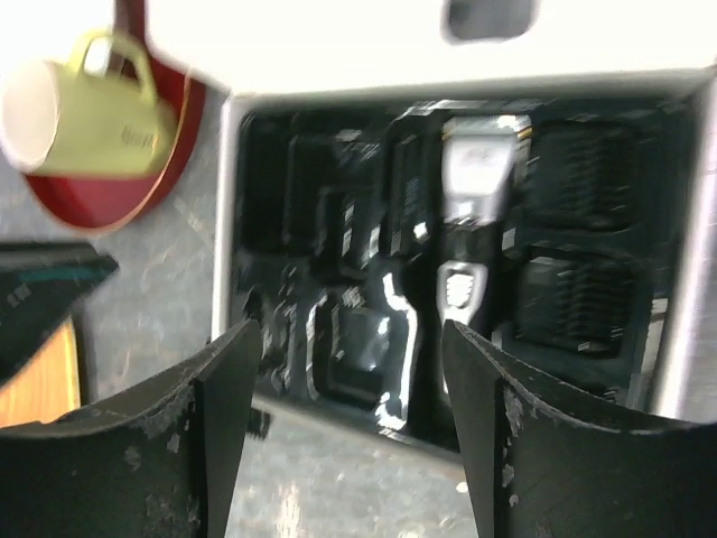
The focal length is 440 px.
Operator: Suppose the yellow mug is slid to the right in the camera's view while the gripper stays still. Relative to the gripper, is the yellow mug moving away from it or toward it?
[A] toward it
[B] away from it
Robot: [A] toward it
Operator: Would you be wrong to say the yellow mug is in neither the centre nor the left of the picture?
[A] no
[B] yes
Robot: [B] yes
